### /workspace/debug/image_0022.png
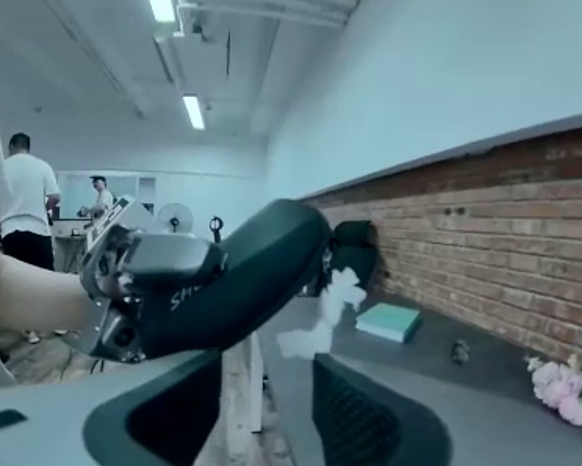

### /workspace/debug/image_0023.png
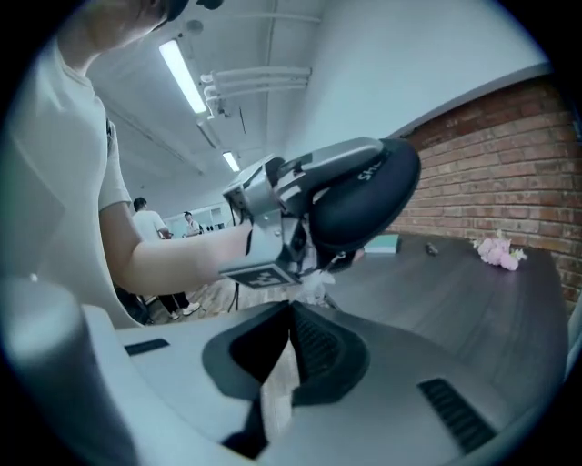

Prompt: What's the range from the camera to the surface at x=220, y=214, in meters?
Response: 4.33 m.

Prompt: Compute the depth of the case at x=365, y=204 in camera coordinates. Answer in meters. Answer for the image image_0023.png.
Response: 0.10 m.

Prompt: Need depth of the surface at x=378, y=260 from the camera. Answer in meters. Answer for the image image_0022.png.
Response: 1.41 m.

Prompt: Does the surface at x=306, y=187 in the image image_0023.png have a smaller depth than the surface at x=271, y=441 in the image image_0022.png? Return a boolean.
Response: True

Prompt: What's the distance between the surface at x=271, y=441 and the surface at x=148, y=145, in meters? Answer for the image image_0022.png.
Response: 5.03 m.

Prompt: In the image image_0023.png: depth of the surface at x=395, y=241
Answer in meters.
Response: 0.65 m.

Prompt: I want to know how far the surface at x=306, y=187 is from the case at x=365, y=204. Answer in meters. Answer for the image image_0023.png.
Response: 0.06 m.

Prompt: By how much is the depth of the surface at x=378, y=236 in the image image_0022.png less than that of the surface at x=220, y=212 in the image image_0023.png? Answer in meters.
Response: 2.90 m.

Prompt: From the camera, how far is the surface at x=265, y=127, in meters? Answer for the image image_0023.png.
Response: 2.55 m.

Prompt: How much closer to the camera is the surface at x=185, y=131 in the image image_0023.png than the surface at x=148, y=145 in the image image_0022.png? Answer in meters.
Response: 2.05 m.

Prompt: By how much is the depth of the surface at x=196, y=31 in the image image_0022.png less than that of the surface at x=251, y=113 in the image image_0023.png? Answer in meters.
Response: 0.44 m.

